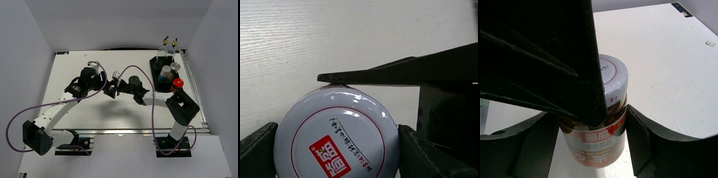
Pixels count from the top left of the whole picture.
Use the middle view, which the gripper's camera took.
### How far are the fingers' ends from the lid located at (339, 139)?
About 0.021 meters.

